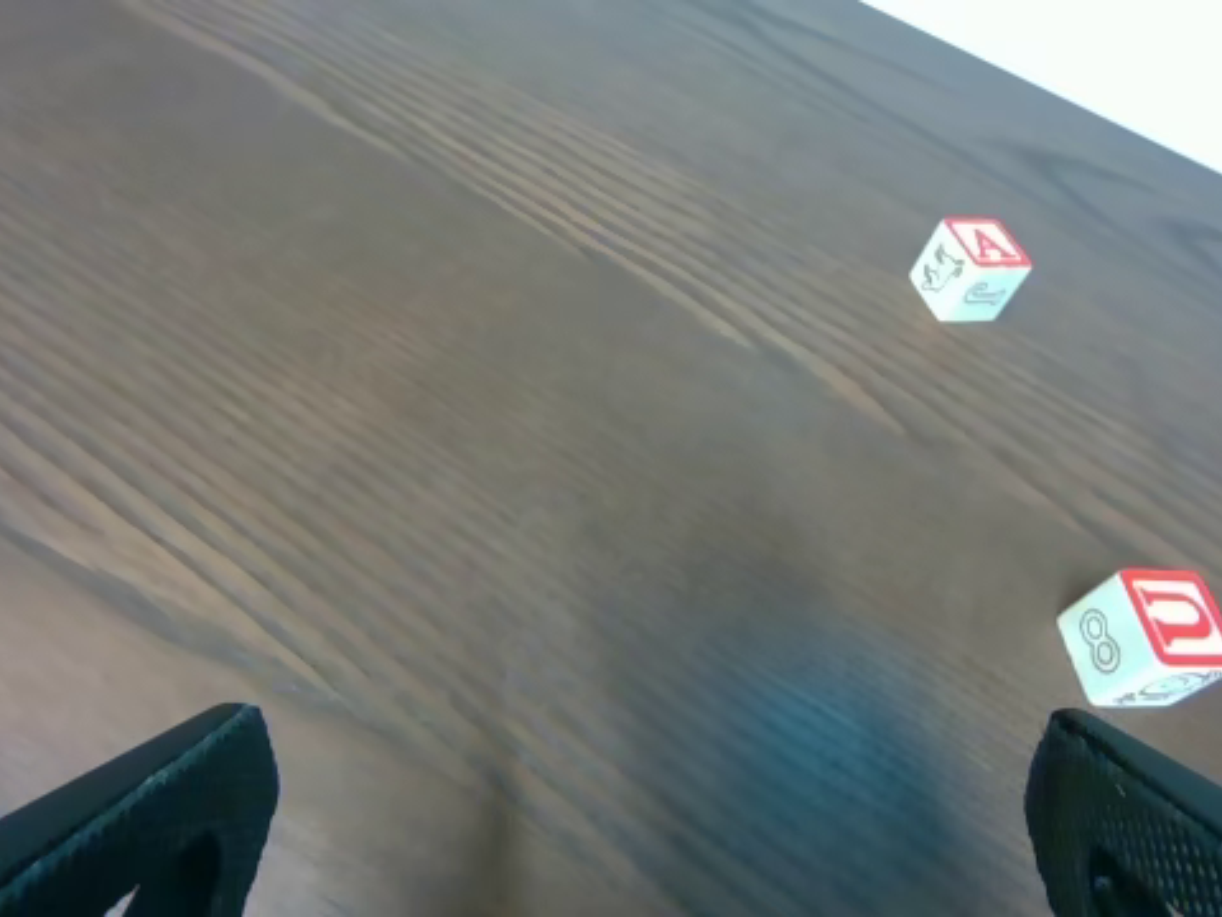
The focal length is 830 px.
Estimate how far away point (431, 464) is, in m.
0.24
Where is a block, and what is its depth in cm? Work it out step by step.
Position in the image: (1144, 632)
Endpoints: (1077, 672), (1214, 603)
Apparent size = √((1214 − 1077)² + (672 − 603)²) = 153 px
Real size ≈ 4.3 cm
Distance = focal length × real size / apparent size = 830 × 4.3 / 153 = 23.3 cm
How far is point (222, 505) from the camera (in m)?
0.22
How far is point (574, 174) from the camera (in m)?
0.34
